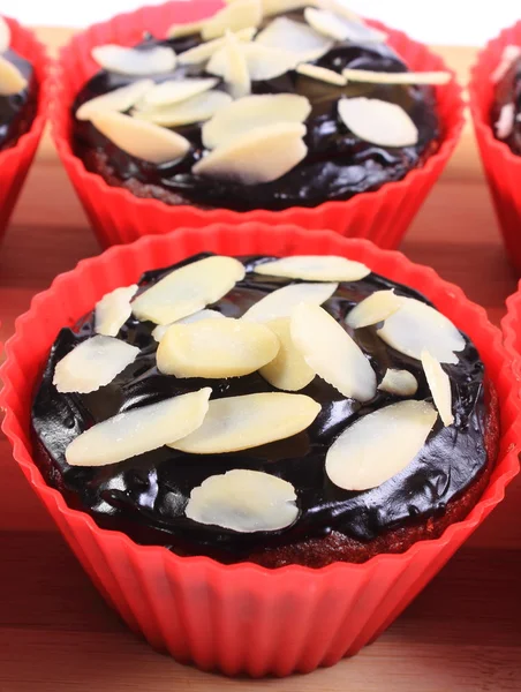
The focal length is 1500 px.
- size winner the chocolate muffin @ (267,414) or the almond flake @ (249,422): the chocolate muffin
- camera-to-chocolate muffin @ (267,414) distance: 20.1 centimeters
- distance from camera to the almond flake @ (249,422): 20.1 centimeters
